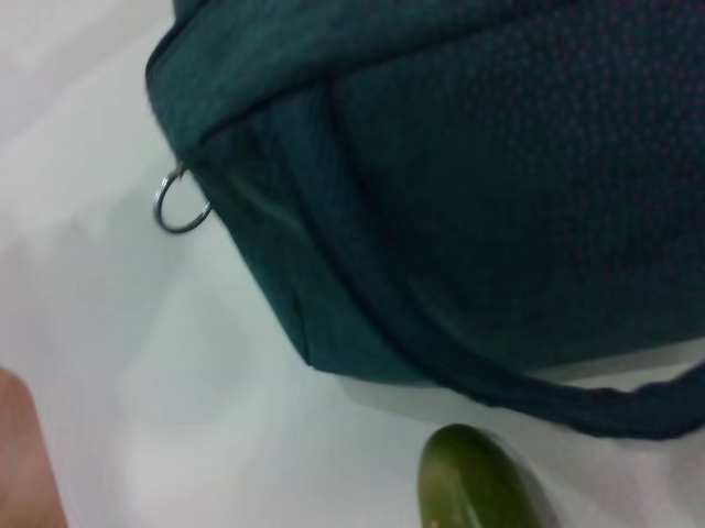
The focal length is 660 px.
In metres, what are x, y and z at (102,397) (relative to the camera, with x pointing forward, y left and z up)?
(0.359, 0.137, -0.070)

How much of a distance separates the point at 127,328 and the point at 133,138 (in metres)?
0.14

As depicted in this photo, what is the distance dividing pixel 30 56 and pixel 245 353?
1.153ft

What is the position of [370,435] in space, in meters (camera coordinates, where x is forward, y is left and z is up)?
(0.286, -0.005, -0.072)

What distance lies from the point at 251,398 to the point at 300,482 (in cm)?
4.8

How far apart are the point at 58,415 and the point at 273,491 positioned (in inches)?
5.69

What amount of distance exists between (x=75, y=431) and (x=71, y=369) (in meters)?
0.04

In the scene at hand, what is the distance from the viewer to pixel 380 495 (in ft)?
0.90

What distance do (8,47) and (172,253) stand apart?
0.30m

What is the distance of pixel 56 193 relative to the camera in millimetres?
452

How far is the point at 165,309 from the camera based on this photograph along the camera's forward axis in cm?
36.5

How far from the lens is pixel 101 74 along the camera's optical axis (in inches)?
19.06

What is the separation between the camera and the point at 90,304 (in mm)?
390

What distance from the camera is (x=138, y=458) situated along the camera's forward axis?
1.093ft

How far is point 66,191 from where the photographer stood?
448 mm

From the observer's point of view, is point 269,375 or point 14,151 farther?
point 14,151

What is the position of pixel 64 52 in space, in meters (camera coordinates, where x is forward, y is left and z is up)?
(0.513, 0.225, 0.163)

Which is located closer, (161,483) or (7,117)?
(161,483)

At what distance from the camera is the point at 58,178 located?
45.7cm

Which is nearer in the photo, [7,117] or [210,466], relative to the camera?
[210,466]

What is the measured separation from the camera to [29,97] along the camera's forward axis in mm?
511
